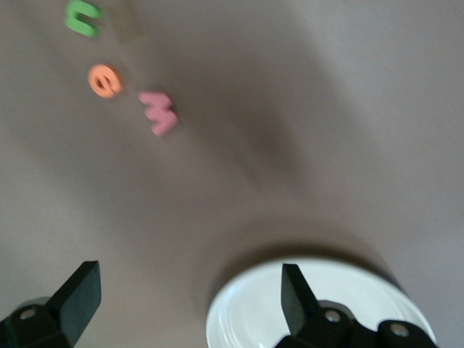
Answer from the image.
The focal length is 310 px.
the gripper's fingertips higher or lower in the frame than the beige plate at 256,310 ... Higher.
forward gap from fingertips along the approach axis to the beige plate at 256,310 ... 12.0 centimetres.
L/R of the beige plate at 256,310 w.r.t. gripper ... Right.
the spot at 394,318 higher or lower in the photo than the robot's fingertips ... Lower.
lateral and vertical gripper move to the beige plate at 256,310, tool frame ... 5.3 centimetres to the right; 10.1 centimetres down.
